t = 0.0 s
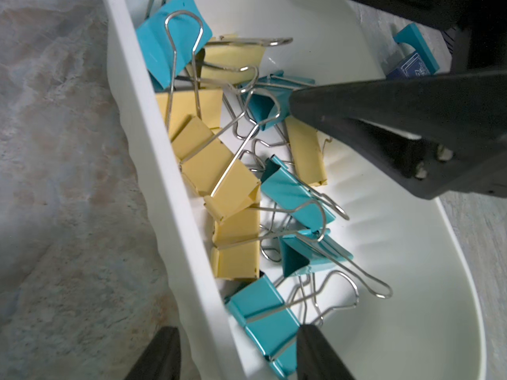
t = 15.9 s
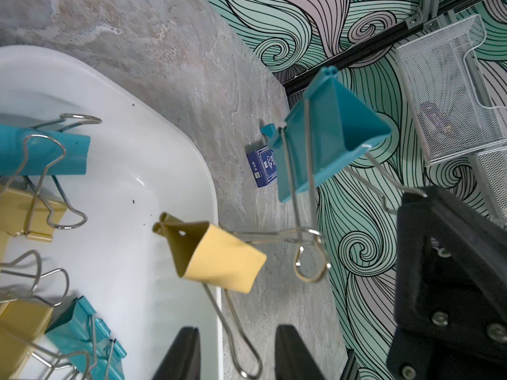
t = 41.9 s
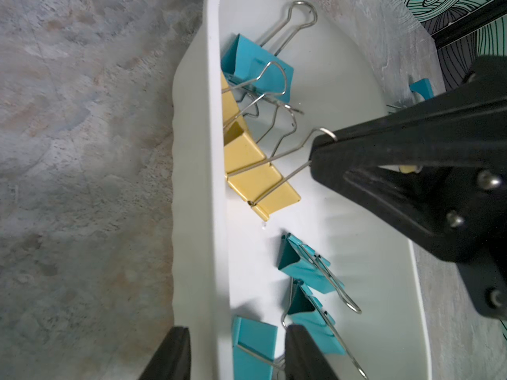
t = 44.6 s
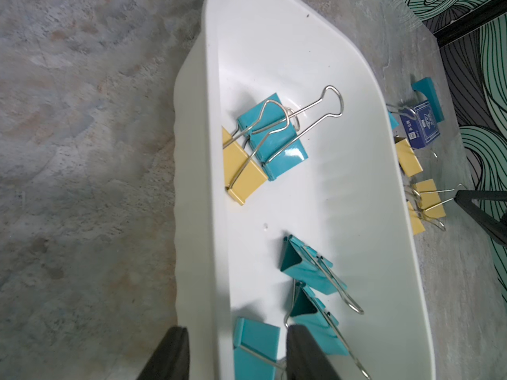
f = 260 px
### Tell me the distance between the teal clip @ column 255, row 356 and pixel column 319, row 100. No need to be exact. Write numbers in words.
nineteen centimetres

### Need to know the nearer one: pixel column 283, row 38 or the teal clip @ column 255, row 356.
the teal clip @ column 255, row 356

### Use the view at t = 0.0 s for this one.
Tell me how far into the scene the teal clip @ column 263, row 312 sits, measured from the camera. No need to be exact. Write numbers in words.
fourteen centimetres

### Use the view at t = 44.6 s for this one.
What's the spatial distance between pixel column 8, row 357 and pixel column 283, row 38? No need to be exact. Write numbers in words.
twenty-two centimetres

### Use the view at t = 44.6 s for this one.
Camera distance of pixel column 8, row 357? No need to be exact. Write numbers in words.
ten centimetres

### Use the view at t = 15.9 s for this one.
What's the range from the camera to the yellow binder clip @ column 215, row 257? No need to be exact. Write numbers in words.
nine centimetres

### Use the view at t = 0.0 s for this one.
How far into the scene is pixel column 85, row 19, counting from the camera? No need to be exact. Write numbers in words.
fourteen centimetres

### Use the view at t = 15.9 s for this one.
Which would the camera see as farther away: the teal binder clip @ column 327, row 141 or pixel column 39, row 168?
pixel column 39, row 168

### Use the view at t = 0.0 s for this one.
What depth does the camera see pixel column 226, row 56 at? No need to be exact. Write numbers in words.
sixteen centimetres

